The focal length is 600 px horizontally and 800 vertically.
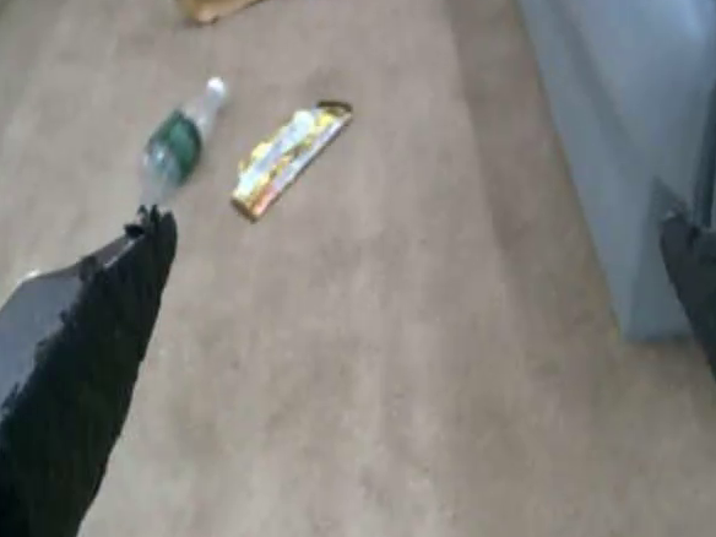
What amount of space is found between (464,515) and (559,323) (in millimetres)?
195

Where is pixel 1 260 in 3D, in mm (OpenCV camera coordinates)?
(-508, -9, 856)

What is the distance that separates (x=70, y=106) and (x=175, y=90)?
0.199 metres

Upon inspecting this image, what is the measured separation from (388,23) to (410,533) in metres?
0.693

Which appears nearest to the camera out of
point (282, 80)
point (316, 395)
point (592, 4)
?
point (592, 4)

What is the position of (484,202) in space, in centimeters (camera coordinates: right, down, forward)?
(16.1, -6.3, 75.0)

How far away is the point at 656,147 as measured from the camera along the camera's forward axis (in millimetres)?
441

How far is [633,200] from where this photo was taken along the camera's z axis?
1.712ft

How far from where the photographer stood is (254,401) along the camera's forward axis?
0.650 metres

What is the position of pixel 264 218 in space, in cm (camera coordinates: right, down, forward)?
(-12.6, -5.1, 80.9)

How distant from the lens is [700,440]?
54.1 centimetres

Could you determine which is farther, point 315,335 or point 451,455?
point 315,335

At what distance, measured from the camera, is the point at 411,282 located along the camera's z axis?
70.2cm

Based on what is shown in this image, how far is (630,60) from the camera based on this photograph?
44.9cm

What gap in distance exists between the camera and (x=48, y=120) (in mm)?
1046

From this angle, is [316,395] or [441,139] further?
[441,139]

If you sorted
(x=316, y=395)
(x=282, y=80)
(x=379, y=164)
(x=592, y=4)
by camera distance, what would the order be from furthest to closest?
1. (x=282, y=80)
2. (x=379, y=164)
3. (x=316, y=395)
4. (x=592, y=4)

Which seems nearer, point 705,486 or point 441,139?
point 705,486

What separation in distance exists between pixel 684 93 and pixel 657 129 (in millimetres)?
40

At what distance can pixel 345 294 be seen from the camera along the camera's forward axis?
2.323 feet

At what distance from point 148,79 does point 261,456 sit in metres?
0.665

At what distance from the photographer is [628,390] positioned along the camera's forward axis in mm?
580

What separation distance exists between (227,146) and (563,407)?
1.872ft
